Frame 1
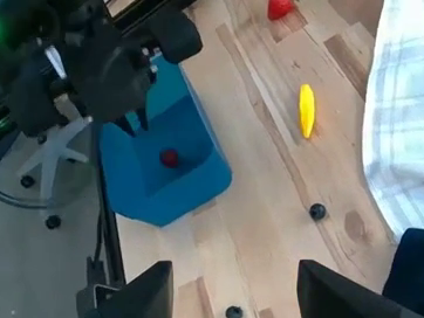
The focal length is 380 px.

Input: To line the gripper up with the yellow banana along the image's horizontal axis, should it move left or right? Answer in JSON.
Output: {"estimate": "right"}
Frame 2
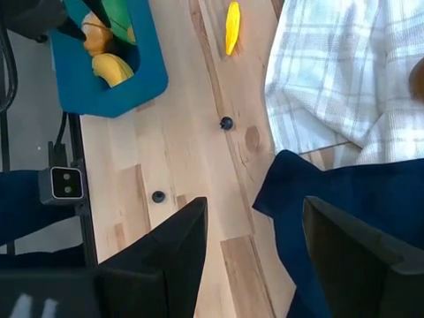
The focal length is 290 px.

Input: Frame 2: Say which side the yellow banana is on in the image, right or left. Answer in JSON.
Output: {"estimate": "left"}
